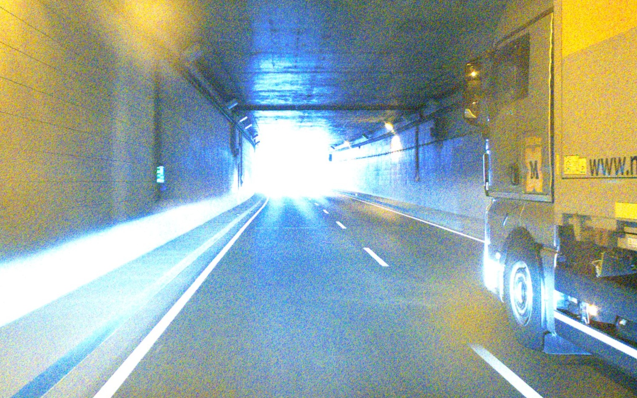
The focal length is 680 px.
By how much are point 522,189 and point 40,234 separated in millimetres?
4878

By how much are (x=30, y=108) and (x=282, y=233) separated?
498 inches

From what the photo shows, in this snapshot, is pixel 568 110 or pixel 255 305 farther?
pixel 255 305

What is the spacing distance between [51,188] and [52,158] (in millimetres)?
372

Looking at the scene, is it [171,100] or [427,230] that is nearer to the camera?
[171,100]

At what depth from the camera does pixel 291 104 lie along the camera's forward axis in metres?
30.5

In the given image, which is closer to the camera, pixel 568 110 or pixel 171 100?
pixel 568 110

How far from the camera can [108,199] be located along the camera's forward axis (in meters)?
9.66

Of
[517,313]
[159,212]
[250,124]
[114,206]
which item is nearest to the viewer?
[517,313]

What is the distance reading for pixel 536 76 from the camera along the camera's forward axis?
6.17 metres

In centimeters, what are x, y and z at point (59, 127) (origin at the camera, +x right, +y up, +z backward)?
(-291, 76, -752)

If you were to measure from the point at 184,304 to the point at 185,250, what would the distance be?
487 centimetres

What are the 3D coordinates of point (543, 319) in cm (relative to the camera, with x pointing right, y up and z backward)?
(195, -99, -603)

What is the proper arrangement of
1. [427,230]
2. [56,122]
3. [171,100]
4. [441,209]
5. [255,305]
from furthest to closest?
[441,209] → [427,230] → [171,100] → [255,305] → [56,122]

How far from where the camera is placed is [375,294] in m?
9.25

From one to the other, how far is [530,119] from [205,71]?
15.1 meters

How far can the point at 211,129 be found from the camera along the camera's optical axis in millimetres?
23081

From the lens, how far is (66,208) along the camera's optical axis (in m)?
7.80

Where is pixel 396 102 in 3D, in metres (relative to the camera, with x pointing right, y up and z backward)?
(3.42, 4.05, -29.88)

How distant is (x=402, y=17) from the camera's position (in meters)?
14.0

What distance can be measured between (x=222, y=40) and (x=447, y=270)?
7.83 m

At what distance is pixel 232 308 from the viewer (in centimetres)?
809

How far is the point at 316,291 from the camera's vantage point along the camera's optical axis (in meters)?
9.41
